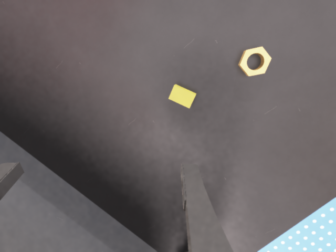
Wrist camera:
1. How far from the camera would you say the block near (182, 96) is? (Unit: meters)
0.343 meters
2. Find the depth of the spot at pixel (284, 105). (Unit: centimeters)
33.4 centimeters
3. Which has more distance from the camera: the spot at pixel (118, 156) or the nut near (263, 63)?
the spot at pixel (118, 156)
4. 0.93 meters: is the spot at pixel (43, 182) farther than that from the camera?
no
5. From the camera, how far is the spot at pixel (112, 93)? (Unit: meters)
0.384 meters
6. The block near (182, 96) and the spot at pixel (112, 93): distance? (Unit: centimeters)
13.6 centimeters
